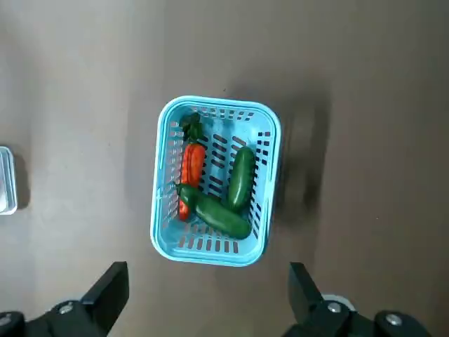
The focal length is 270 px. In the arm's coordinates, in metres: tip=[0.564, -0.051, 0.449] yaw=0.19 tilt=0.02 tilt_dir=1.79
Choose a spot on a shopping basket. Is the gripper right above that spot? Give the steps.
Shopping basket: pixel (210, 180)
Spot straight below the gripper: (222, 175)
Offset right in the picture ≈ -0.027 m
Offset up in the picture ≈ -0.011 m
Picture right, in the arm's axes = (cos(yaw), sin(yaw)) = (cos(0.19), sin(0.19)) = (0.982, 0.189)
Picture up, in the arm's axes = (-sin(yaw), cos(yaw)) = (-0.189, 0.982)
Move = offset right × picture right + offset up × picture up = -0.027 × (0.982, 0.189) + (-0.011) × (-0.189, 0.982) = (-0.024, -0.016) m
New position = tip + move = (0.564, -0.051) + (-0.024, -0.016) = (0.540, -0.067) m
Length of the move = √((-0.024)² + (-0.016)²) = 0.029 m
Lined up (within 0.02 m)? 0.029 ≥ 0.02, so no
